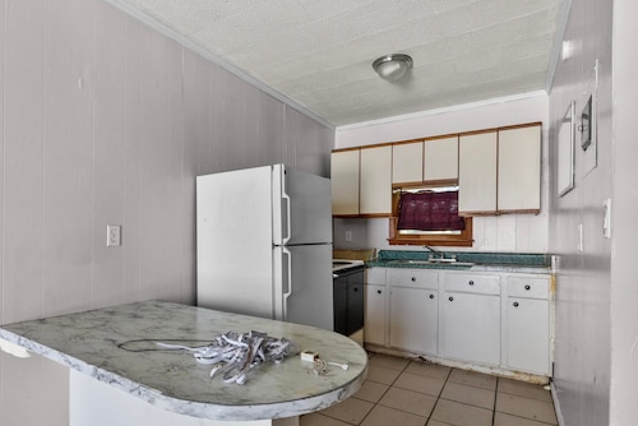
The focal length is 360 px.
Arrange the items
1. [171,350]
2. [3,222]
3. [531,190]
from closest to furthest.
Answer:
[171,350]
[3,222]
[531,190]

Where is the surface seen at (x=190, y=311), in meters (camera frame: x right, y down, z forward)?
(-0.68, 0.52, 1.81)

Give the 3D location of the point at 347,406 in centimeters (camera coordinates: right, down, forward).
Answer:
(20, 137, 249)

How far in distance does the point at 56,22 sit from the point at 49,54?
7.1 inches

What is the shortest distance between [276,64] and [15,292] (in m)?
2.33

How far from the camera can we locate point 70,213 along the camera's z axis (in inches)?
69.2

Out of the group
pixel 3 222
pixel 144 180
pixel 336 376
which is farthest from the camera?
pixel 144 180

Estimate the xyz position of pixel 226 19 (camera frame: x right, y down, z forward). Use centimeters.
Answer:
(-59, -122, 231)

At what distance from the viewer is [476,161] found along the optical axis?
11.6 feet

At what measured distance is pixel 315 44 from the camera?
265 centimetres

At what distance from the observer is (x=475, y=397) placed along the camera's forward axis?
8.95ft

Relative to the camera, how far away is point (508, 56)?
2.94 metres

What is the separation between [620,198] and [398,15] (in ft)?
5.69

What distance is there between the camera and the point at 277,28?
8.01 feet

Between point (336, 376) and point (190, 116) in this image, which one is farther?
point (190, 116)

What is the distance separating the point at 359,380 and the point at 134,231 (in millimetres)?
1648

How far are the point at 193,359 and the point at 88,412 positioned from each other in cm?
101

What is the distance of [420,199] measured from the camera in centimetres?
397

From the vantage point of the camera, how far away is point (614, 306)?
1148 mm

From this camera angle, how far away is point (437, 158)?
3708 millimetres

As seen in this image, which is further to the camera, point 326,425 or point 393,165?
point 393,165

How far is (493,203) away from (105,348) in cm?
331

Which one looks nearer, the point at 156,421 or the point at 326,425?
the point at 156,421
